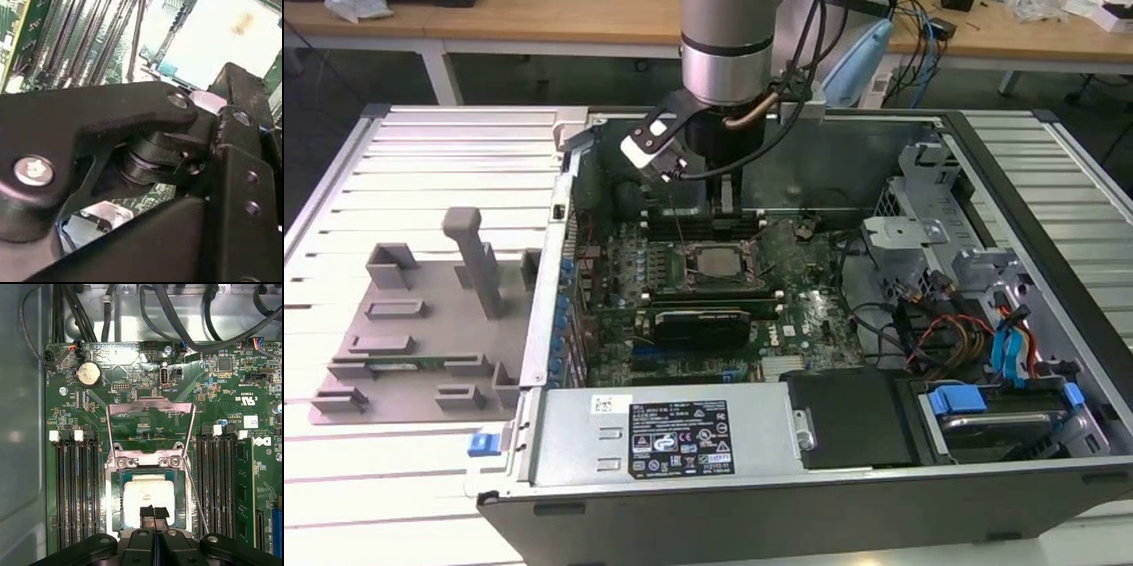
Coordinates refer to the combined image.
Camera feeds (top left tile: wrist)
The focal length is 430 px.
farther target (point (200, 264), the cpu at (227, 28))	cpu at (227, 28)
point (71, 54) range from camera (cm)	21
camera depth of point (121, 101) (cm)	10
